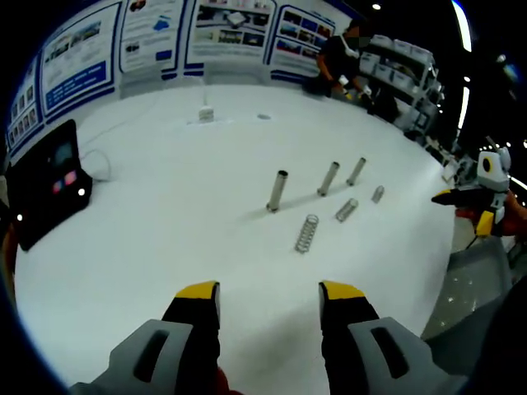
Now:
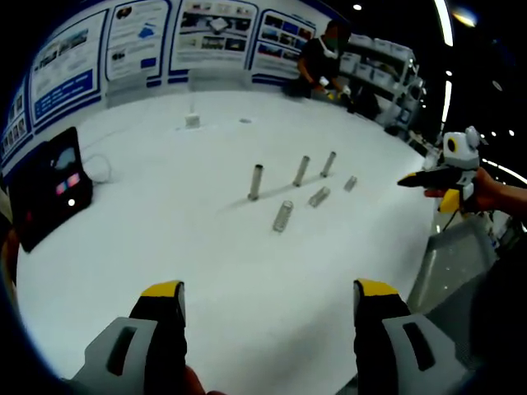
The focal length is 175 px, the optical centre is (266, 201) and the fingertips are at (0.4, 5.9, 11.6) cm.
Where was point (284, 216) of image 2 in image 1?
[308, 234]
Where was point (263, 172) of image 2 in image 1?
[287, 180]
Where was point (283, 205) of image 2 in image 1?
[308, 220]
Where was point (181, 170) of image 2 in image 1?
[190, 171]
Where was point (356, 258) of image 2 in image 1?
[382, 282]
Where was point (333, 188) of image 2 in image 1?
[360, 199]
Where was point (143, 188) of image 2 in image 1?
[146, 190]
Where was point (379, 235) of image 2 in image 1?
[405, 255]
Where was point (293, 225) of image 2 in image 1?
[318, 243]
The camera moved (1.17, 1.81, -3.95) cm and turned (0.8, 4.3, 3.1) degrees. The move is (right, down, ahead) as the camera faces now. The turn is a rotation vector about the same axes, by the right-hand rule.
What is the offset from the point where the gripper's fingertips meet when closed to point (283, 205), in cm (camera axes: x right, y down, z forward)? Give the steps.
Same point in image 1: (308, 220)
Lens distortion: small
Corrected for the turn = (308, 220) rotated by (-0.8, -4.3, -3.1) degrees = (295, 220)
Parallax in y = 220 - 205 = 15 px
Pixels from centre = 220 - 201 = 19 px
Depth = (focal length * move down - pixels from centre * move ahead) / parallax = (175 * 1.81 - 19 * (-3.95)) / 15 = (316.75 - (-75.05)) / 15 = 391.8 / 15 = 26.1 cm
Right of the camera = (x - centre x) * depth / focal length = (283 - 266) * 26.1 / 175 = 2.5 cm
Down from the camera = (y - centre y) * depth / focal length = (205 - 201) * 26.1 / 175 = 0.6 cm
From the fingertips = (right, down, depth) - fingertips = (2.5, 0.6, 26.1) - (0.4, 5.9, 11.6) = (2.1, -5.3, 14.5) cm
If I closed now, would that point be between the fingertips? no
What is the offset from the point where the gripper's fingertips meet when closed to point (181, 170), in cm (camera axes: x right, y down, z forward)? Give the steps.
Same point in image 1: (190, 171)
Lens distortion: small
Corrected for the turn = (190, 171) rotated by (-0.8, -4.3, -3.1) degrees = (173, 177)
Parallax in x = 173 - 181 = -8 px, too small to triangulate
Depth ~ 27.9 cm
Right of the camera ~ -14.9 cm
Down from the camera ~ -5.4 cm
From the fingertips = (right, down, depth) - fingertips = (-14.9, -5.4, 27.9) - (0.4, 5.9, 11.6) = (-15.3, -11.3, 16.3) cm
If I closed now, would that point be between the fingertips? no
